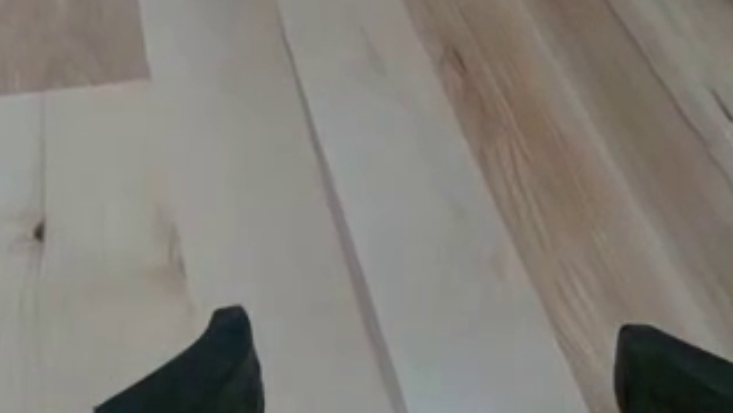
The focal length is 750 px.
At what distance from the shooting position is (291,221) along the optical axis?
0.202m

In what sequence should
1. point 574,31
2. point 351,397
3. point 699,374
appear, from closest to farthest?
point 699,374, point 351,397, point 574,31

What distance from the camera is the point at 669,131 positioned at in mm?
240

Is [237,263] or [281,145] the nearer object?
[237,263]

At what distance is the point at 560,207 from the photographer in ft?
0.709

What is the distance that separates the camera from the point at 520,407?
179mm

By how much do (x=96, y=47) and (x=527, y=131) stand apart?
134 millimetres

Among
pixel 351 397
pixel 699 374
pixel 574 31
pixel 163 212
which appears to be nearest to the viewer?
pixel 699 374

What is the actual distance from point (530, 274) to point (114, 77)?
0.133 m

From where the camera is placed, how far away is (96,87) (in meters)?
0.220

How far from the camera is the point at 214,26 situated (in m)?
0.241

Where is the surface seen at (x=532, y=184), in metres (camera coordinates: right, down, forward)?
(0.049, -0.006, 0.220)

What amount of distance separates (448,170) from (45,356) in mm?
117

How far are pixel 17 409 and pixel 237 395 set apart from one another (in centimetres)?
9.8

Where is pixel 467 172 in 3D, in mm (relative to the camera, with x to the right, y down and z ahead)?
(30, -10, 219)

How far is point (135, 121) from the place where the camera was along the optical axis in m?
0.215

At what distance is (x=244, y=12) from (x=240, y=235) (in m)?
0.087

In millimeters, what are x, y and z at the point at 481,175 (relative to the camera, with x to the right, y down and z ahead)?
(34, -9, 219)

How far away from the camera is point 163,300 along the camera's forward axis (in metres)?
0.183

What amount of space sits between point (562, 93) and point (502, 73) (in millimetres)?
21

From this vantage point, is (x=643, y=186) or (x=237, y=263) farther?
(x=643, y=186)

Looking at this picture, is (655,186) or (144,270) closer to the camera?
(144,270)

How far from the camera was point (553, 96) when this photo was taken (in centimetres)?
24.3
